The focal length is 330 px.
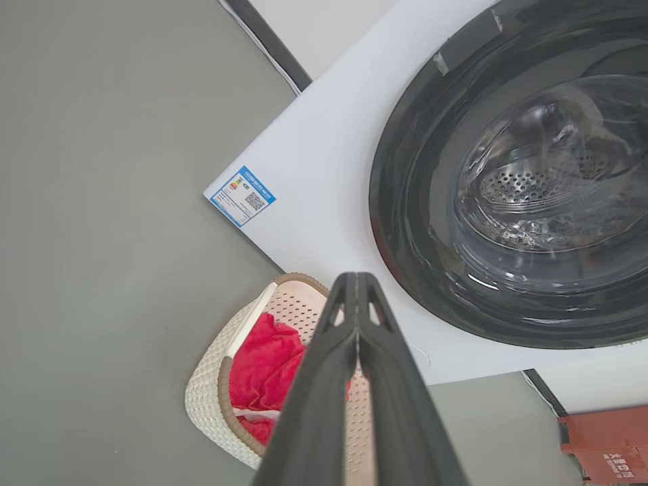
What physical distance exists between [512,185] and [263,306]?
0.351m

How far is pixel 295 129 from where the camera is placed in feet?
1.406

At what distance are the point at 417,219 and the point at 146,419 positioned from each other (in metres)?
0.419

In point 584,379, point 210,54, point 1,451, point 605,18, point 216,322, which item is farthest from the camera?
point 584,379

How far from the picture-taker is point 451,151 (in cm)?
36.4

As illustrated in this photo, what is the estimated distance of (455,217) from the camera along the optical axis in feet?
1.418

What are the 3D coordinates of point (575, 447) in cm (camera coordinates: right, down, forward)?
(95.3, 78.6, 114.0)

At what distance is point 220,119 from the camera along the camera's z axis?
0.698 metres

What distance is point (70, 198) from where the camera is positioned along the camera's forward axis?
0.464 metres

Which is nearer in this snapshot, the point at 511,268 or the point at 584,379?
the point at 511,268

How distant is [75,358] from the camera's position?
0.401 meters

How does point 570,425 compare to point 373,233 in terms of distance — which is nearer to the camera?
point 373,233

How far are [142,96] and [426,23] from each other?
0.513m

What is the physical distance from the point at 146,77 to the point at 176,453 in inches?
24.10

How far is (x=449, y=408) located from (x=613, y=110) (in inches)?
31.31

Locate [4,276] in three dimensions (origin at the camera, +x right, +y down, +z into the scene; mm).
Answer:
(-354, 37, 389)

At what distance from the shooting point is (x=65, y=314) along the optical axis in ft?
1.349

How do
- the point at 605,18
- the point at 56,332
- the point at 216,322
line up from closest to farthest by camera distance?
the point at 605,18 < the point at 56,332 < the point at 216,322

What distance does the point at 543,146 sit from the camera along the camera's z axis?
354 millimetres

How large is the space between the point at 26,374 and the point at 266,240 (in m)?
0.335

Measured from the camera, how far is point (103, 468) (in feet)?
1.240

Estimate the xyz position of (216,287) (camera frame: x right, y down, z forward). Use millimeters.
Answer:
(-170, 71, 546)

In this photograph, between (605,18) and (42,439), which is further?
(42,439)
